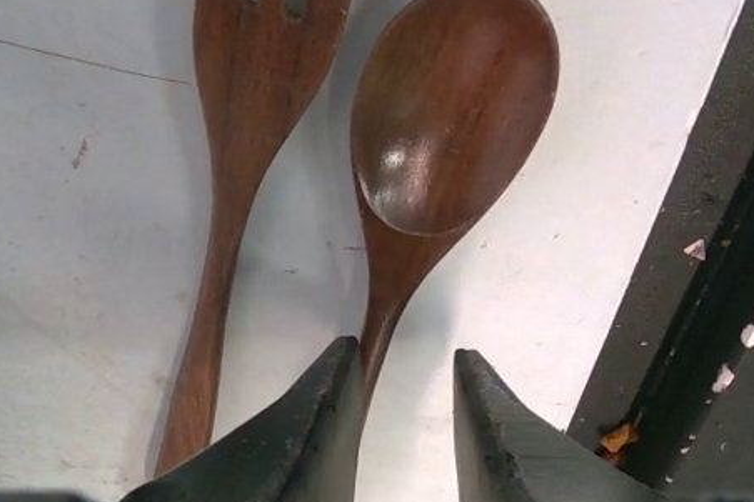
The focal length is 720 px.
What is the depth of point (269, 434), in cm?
9.5
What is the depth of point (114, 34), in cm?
12.6
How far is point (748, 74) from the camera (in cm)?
13.4
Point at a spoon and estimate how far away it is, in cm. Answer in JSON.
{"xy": [451, 107], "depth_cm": 11.5}
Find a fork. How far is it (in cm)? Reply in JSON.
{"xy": [266, 47], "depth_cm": 11.9}
